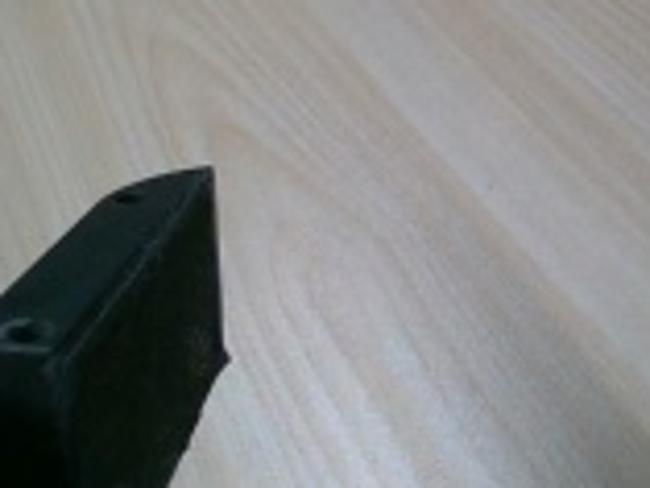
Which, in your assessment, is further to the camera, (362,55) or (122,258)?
(362,55)

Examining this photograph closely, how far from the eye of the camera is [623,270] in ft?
0.512

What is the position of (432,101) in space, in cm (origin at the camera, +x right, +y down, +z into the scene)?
(2.4, -3.1, 19.3)

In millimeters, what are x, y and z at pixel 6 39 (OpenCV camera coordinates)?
(-95, -62, 279)

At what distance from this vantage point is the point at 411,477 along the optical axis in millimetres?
160

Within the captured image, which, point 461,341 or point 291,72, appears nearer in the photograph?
point 461,341

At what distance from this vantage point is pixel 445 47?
198 millimetres

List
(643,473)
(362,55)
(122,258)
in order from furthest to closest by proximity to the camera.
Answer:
(362,55) > (643,473) > (122,258)

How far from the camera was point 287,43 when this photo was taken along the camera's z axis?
8.71 inches

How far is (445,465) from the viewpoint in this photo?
0.158 metres

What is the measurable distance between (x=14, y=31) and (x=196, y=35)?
0.072 meters

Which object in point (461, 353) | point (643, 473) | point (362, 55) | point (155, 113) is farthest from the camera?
point (155, 113)

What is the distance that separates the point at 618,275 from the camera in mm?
156

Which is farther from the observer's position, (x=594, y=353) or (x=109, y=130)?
(x=109, y=130)

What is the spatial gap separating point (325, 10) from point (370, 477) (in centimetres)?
11.5

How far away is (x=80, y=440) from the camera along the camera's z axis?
0.228ft

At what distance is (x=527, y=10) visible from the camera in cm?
19.1

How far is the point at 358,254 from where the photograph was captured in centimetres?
18.5

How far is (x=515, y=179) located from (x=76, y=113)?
0.421 feet

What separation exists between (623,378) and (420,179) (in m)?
0.060

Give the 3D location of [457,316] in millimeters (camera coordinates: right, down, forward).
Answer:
(25, 13, 169)

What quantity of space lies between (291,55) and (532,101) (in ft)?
0.215
